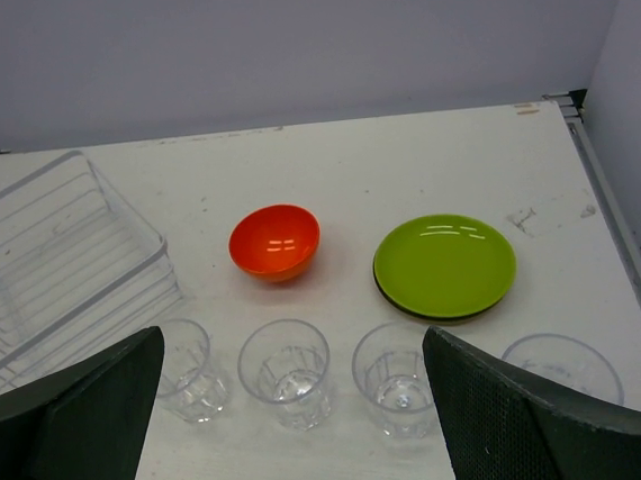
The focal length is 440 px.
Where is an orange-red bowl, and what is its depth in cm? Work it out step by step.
Position in the image: (276, 240)
Endpoints: (229, 243), (317, 243)
Span in the image = 317 - 229 = 88 px
Real span: about 10.8 cm
Depth = focal length * real span / span in the image = 440 * 10.8 / 88 = 54.0 cm
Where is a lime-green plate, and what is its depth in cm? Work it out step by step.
Position in the image: (443, 266)
Endpoints: (373, 266), (515, 266)
Span in the image = 515 - 373 = 142 px
Real span: about 15.1 cm
Depth = focal length * real span / span in the image = 440 * 15.1 / 142 = 46.8 cm
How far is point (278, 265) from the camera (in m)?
0.553
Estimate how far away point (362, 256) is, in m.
0.561
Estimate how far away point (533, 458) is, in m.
0.083
